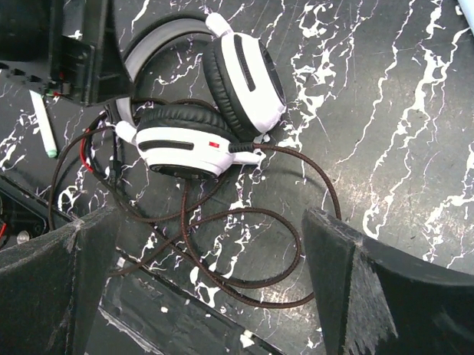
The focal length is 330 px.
How far in front of the tool tip does the black-and-white headphones at (183, 136) sit along the gripper's axis, ignoring sideways offset in cm? -> That'd be 12.8 centimeters.
what sideways move puts the gripper in line with the black-and-white headphones at (183, 136) in cm? -> 2.7 centimeters left, roughly.
